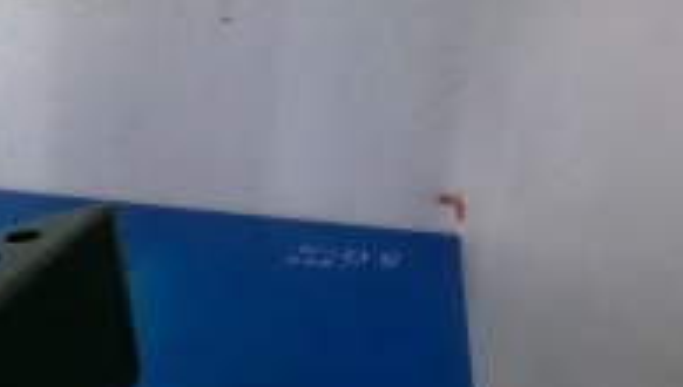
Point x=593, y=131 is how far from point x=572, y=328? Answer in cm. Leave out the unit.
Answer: 7.1
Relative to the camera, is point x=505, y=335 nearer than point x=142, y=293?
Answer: no
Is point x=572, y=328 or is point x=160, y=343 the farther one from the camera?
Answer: point x=572, y=328
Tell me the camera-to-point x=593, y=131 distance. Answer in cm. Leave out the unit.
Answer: 24.0
